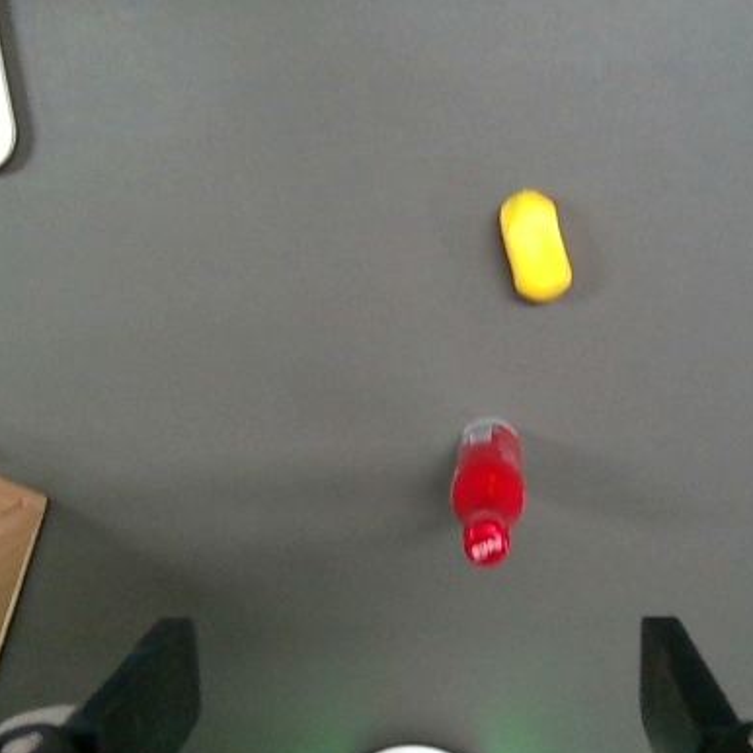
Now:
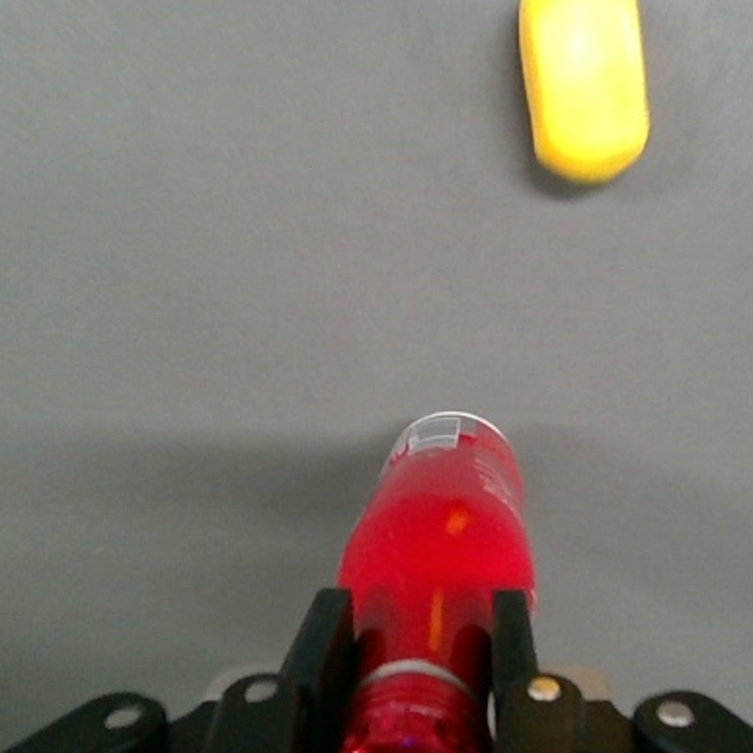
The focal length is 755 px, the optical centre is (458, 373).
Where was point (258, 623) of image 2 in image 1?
[391, 554]
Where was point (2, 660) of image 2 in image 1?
[250, 591]
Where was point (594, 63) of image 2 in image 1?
[538, 250]
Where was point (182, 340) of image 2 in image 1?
[337, 403]
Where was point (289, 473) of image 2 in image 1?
[402, 468]
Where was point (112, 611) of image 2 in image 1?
[309, 556]
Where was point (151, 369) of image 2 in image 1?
[322, 420]
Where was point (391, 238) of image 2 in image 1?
[444, 337]
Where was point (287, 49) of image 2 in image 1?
[380, 247]
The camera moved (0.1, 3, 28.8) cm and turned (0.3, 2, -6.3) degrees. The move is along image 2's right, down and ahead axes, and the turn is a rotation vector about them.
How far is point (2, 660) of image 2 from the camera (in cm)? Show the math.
Same point in image 1: (250, 591)
Lens distortion: small
Corrected for the turn = (250, 591) rotated by (-0.3, -2, 6.3) degrees = (198, 572)
Disparity in x = 198 − 2 = 196 px
Pixels from centre = 198 − 458 = -260 px
Depth = (focal length × move right − pixels from centre × move ahead) ÷ disparity = (755 × 0.1 − (-260) × 28.8) ÷ 196 = (75.5 − (-7488)) ÷ 196 = 7563.5 ÷ 196 = 38.6 cm
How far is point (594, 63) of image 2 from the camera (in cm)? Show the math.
Same point in image 1: (538, 250)
Lens distortion: small
Corrected for the turn = (538, 250) rotated by (-0.3, -2, 6.3) degrees = (524, 262)
Disparity in y = 262 − 63 = 199 px
Pixels from centre = 262 − 373 = -111 px
Depth = (focal length × move down − pixels from centre × move ahead) ÷ disparity = (755 × 3 − (-111) × 28.8) ÷ 199 = (2265 − (-3196.8)) ÷ 199 = 5461.8 ÷ 199 = 27.4 cm
